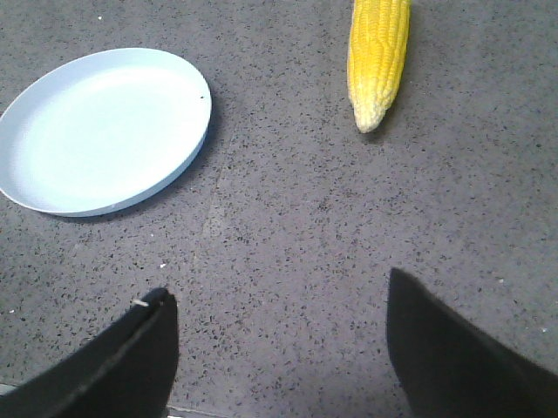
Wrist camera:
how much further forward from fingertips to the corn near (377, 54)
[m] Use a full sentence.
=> Counting only the direction the gripper points, the corn near (377, 54) is ahead of the jaw tips by 0.26 m.
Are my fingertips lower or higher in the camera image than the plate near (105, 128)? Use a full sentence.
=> The fingertips are lower in the camera image.
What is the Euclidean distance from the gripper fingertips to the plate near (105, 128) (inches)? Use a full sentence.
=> The gap between the jaw tips and the plate near (105, 128) is about 12 in.
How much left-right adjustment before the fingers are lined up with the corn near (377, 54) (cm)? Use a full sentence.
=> For the fingers to line up with the corn near (377, 54), the hand should shift 8 cm right.
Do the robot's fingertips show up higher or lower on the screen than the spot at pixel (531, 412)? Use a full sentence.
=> In the shot, the robot's fingertips appear higher than the spot at pixel (531, 412).
